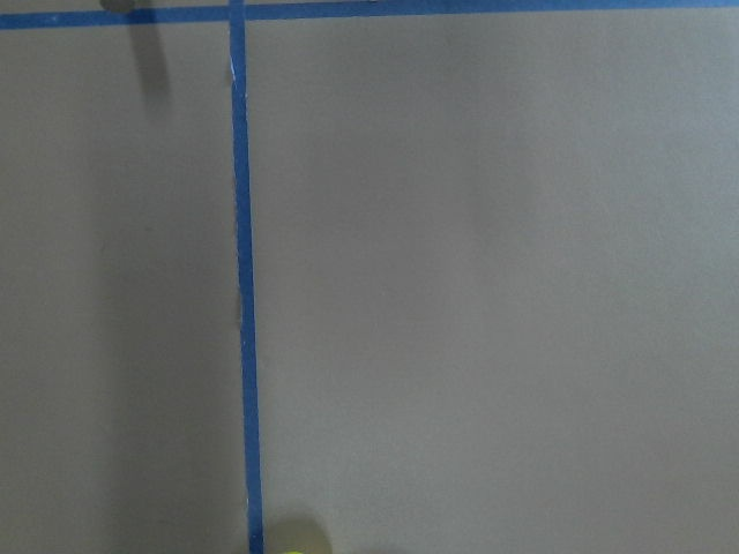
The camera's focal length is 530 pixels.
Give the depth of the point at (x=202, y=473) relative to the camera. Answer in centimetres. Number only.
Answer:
35.3
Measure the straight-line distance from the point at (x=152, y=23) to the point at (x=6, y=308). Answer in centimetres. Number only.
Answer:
20.9
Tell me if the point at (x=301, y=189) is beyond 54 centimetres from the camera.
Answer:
no
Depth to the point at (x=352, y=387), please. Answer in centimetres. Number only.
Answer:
35.3
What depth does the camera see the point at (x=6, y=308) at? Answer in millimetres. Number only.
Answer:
348
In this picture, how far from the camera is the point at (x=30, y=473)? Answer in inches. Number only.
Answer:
13.8
